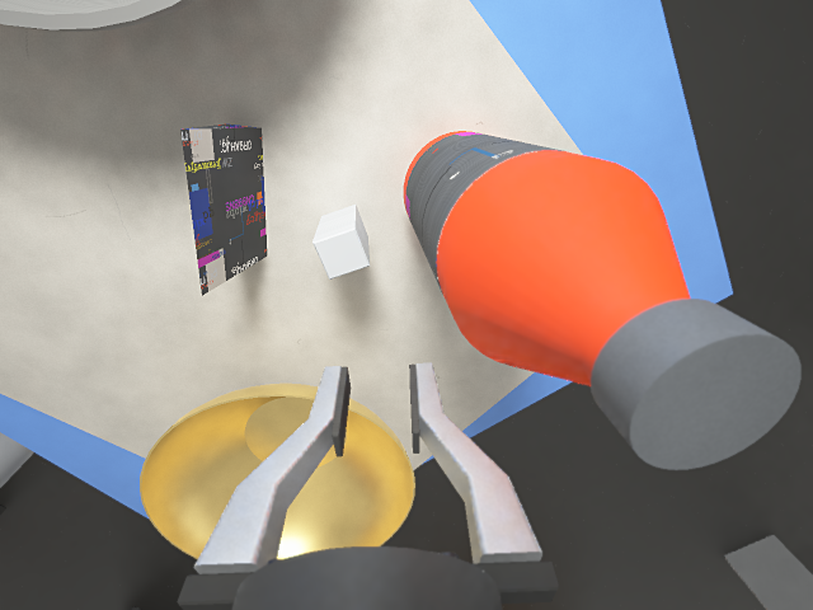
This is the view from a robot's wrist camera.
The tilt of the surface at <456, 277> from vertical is 29 degrees.
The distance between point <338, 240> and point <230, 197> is 6.1 cm.
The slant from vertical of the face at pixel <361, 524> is 33 degrees.
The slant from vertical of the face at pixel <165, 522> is 14 degrees.
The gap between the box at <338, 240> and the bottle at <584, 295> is 2.8 cm.
